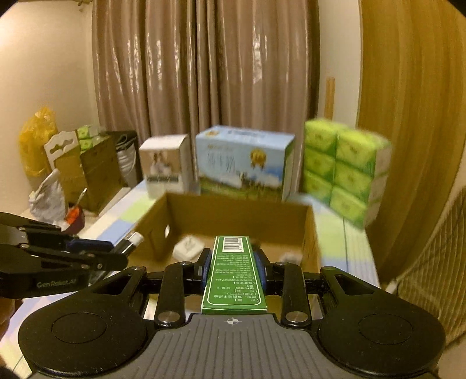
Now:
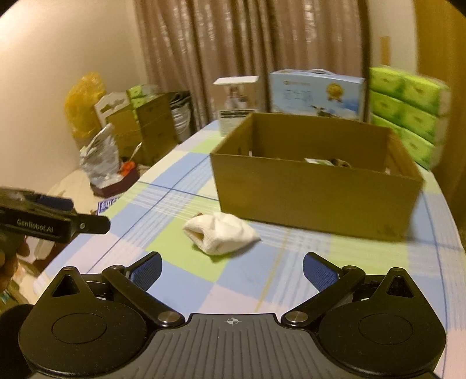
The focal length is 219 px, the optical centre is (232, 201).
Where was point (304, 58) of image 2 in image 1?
[249, 100]
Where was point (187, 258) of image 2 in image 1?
hidden
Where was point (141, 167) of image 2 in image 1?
[86, 213]
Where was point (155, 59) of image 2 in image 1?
[107, 95]
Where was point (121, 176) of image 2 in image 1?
[67, 224]
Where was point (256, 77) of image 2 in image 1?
[182, 140]
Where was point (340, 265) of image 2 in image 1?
hidden
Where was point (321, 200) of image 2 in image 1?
hidden
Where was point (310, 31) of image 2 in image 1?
[256, 71]
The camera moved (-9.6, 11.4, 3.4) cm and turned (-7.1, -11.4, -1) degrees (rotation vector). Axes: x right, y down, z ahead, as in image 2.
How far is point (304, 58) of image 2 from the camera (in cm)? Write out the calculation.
Match in image 1: (249, 100)
Lens distortion: too large to triangulate
Estimated depth ≈ 114.0 cm
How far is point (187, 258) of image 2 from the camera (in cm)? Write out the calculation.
Match in image 1: hidden, so can't triangulate
Estimated depth ≈ 33.7 cm
